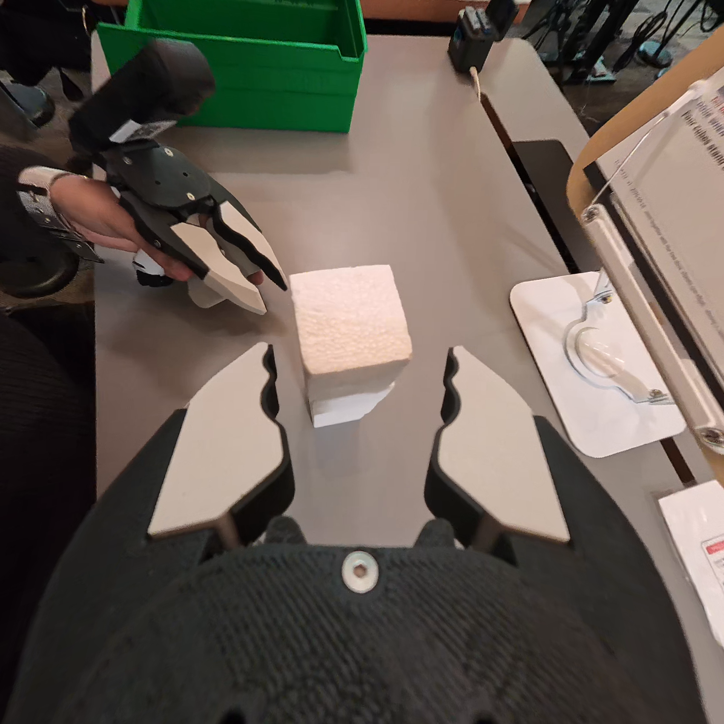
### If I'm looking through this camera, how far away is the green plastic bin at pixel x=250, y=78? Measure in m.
around 0.36 meters

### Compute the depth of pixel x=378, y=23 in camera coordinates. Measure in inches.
around 22 inches

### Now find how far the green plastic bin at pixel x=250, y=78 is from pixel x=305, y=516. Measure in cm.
around 50 centimeters

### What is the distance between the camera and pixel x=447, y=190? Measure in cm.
around 44 centimeters

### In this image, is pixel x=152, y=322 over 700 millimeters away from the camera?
no

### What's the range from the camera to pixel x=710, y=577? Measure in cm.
around 31 centimeters

